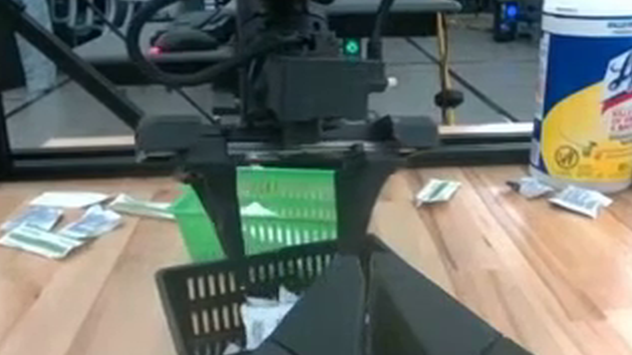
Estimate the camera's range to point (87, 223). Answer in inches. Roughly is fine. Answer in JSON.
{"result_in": 24}
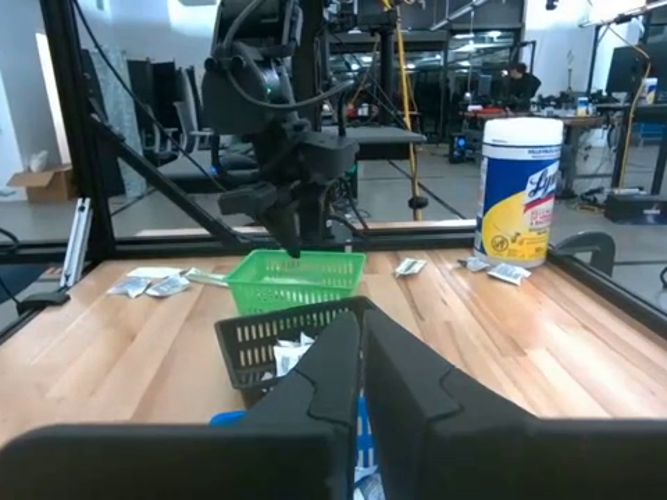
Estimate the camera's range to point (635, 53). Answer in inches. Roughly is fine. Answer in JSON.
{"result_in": 129}
